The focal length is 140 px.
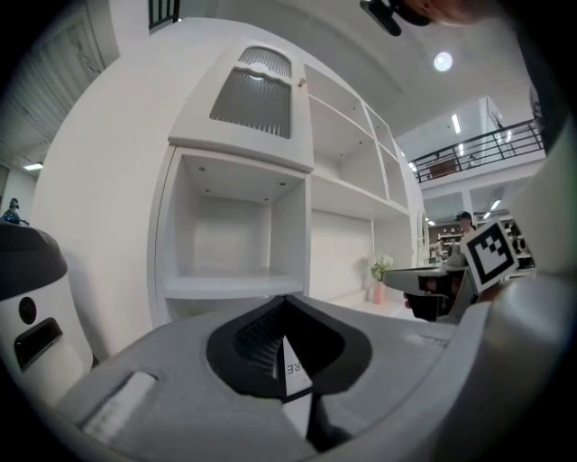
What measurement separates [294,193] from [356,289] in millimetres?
685

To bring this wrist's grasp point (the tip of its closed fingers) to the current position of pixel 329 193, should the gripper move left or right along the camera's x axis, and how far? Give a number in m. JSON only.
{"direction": "right", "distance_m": 0.131}

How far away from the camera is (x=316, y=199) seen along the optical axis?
48.2 centimetres

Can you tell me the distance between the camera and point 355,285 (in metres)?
0.70

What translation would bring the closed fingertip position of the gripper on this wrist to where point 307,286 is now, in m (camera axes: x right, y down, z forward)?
(0.038, 0.068, 0.163)

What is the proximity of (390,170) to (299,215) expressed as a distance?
794 mm

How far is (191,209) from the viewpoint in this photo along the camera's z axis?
0.32m

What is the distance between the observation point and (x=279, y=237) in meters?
0.41

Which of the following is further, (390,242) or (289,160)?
(390,242)

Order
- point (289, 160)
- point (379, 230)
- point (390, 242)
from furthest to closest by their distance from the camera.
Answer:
1. point (379, 230)
2. point (390, 242)
3. point (289, 160)

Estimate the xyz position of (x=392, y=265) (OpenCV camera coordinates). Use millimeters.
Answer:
(626, 214, 667)

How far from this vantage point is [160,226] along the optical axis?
0.562 feet

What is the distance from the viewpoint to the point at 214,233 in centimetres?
42.2

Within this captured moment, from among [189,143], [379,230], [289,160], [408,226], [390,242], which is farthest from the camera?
[379,230]

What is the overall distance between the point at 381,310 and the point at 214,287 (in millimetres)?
754

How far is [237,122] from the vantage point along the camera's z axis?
0.751 ft

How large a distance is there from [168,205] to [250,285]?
203mm

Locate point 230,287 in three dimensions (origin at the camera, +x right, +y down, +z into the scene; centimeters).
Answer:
(-10.0, 10.5, 22.5)

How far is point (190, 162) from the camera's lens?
0.719ft

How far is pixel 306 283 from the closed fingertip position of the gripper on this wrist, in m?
0.18

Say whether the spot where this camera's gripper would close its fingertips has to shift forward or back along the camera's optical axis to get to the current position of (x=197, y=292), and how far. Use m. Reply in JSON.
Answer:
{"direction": "forward", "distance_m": 0.080}

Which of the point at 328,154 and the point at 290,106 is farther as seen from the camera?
the point at 328,154

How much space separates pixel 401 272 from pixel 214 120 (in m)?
0.41

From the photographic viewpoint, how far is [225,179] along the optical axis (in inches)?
11.79

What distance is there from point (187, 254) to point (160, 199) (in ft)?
0.61

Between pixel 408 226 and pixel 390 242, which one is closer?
pixel 408 226

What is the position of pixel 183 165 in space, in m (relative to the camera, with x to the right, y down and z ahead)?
(-0.196, -0.122, 0.211)
